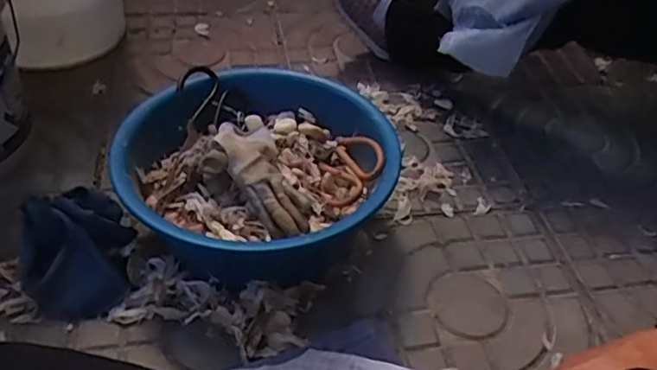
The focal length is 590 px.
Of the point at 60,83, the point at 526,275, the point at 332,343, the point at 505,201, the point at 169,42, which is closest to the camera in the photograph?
the point at 332,343

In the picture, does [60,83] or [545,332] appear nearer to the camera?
[545,332]

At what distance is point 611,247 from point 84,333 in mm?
655

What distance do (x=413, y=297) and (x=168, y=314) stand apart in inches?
11.38

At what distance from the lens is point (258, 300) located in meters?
0.658

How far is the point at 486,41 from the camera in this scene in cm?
78.7

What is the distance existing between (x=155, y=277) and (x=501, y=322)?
0.411 m

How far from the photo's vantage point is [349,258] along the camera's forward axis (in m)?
0.742

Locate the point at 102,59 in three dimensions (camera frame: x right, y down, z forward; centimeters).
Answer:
(-40.1, -22.3, 104.4)

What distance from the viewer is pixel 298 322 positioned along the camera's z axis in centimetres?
67.6

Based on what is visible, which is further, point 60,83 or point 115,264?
point 60,83

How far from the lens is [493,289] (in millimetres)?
720

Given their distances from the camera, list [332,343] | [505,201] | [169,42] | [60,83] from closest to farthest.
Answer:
[332,343] < [505,201] < [60,83] < [169,42]

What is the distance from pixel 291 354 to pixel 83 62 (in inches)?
25.98

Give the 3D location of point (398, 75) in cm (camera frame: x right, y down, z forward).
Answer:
(12.5, -19.4, 104.5)

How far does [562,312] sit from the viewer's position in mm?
700

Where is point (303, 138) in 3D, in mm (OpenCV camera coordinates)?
(-33, -62, 790)

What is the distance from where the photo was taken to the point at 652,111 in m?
0.904

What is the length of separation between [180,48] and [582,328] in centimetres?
80.3

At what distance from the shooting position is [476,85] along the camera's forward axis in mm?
980

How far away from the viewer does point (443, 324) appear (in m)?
0.689

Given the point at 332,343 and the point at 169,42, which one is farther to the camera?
the point at 169,42

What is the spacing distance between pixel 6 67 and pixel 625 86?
0.917 metres
